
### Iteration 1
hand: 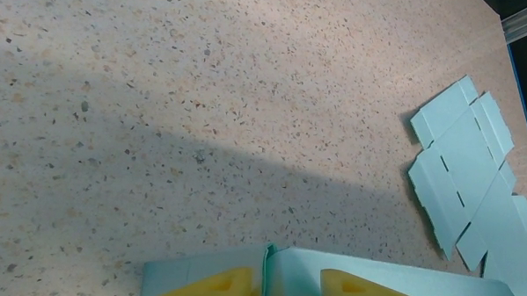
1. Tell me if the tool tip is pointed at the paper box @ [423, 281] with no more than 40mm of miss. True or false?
False
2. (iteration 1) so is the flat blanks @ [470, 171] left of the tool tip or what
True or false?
False

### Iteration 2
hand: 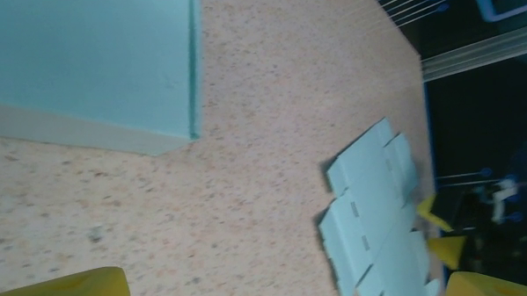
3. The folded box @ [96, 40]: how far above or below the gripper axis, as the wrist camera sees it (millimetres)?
In the gripper frame, the vertical correction needed to align with the folded box @ [96, 40] is 52mm up.
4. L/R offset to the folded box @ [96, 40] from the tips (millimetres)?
The left-right offset of the folded box @ [96, 40] with respect to the end effector is 88mm left.

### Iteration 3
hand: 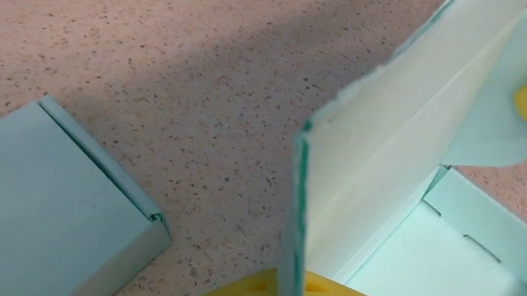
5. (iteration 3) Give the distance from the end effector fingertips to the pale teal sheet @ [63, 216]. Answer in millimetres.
Straight-line range from the fingertips to the pale teal sheet @ [63, 216]: 127mm.
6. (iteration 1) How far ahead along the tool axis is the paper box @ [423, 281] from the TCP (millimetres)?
The fingertips would draw level with the paper box @ [423, 281] after a forward move of 27mm.
